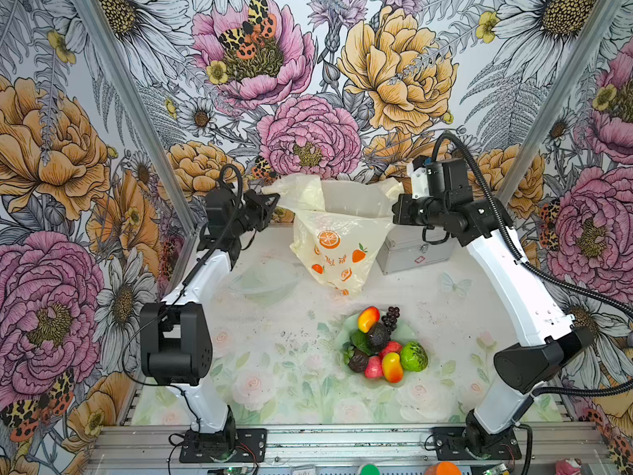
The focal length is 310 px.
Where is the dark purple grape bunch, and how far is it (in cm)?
(389, 320), 90.3 cm
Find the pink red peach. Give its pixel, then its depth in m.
(373, 369), 0.814 m
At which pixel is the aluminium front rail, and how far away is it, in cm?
(581, 441), 76.8 cm
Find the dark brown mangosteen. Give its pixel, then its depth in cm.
(358, 362), 80.8 cm
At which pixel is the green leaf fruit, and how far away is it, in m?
(359, 339), 0.864 m
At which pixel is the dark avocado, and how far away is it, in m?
(379, 335), 0.830 m
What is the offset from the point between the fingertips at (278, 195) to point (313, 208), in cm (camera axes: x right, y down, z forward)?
9.7, 3.8, -1.2
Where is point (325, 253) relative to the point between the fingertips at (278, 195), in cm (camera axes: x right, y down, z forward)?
12.9, 16.0, -3.3
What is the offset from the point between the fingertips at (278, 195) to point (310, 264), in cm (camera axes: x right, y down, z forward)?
8.6, 19.2, 4.3
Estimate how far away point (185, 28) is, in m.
0.784
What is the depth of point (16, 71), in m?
0.573
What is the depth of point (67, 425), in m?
0.677
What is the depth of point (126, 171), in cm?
88.6
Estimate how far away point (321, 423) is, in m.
0.786
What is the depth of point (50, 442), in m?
0.638
